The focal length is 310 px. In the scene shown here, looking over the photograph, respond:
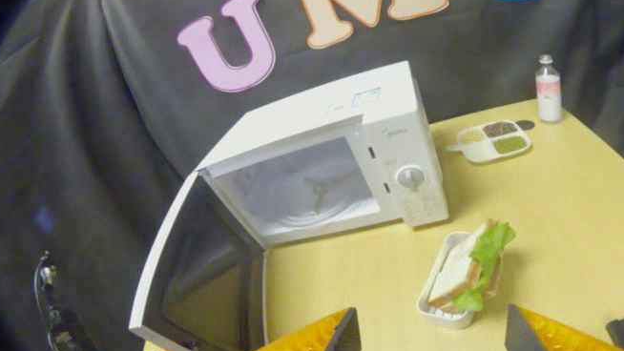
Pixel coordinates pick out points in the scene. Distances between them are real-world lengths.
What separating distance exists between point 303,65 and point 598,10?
2.839 ft

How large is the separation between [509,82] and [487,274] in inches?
26.70

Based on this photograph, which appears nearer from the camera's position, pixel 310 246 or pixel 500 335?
pixel 500 335

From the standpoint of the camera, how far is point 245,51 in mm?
777

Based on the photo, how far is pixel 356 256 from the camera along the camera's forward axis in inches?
21.46

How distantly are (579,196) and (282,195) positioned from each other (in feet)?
2.083

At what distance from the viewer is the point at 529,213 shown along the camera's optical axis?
0.415m

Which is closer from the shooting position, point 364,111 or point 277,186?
point 364,111

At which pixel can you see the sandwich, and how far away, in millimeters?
(470, 266), 283 millimeters

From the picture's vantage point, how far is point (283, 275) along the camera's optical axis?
23.65 inches

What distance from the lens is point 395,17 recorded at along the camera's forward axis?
64.4 cm

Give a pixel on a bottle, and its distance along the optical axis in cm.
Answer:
(549, 89), 52.3 cm

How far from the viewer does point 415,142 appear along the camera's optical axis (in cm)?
41.4

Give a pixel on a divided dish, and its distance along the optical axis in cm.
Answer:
(492,141), 61.1 cm

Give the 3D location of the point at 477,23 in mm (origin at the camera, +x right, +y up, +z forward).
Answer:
(371, 451, 602)

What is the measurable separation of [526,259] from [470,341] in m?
0.166

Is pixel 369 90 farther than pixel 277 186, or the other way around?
pixel 277 186

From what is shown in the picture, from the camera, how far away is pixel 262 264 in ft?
2.140

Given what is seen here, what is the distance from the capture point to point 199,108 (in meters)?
0.912

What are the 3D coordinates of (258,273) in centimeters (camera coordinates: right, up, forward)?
(-12.7, -22.3, 61.2)

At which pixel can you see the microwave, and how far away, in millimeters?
[381,124], 410 millimeters
